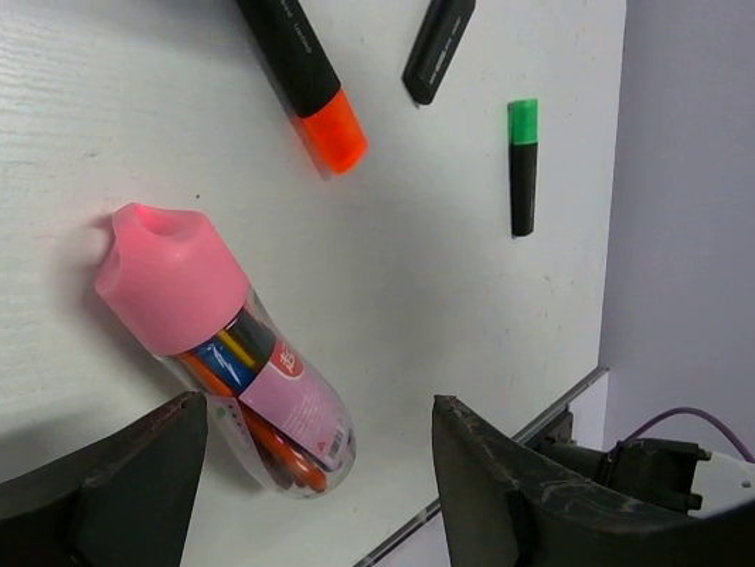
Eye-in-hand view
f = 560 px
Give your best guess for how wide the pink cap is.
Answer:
4.7 cm
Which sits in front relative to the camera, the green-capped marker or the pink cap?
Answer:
the pink cap
